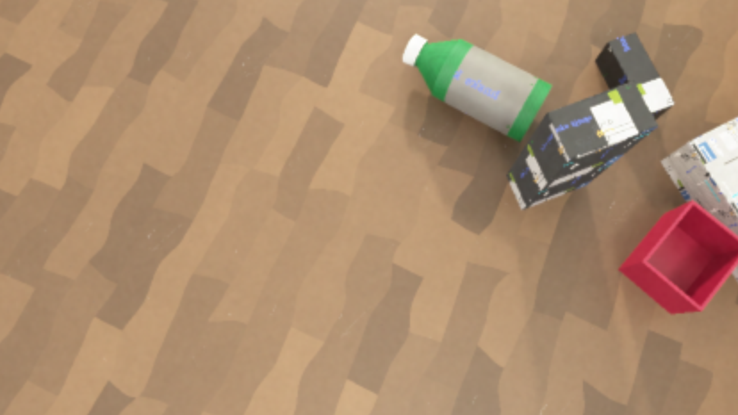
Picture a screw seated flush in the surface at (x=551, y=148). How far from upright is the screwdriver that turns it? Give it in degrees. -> 90
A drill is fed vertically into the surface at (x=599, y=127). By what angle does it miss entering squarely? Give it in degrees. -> 0
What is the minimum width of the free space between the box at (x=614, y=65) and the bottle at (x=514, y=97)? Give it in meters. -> 0.073
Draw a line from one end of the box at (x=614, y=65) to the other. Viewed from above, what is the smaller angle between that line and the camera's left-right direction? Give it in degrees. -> 70
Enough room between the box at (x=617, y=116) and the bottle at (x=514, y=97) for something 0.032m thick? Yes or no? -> No.
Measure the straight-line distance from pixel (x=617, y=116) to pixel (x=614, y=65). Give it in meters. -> 0.187
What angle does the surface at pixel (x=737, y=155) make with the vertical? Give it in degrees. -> 90
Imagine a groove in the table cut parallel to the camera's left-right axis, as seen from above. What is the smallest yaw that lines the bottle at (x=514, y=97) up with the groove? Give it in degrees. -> 31
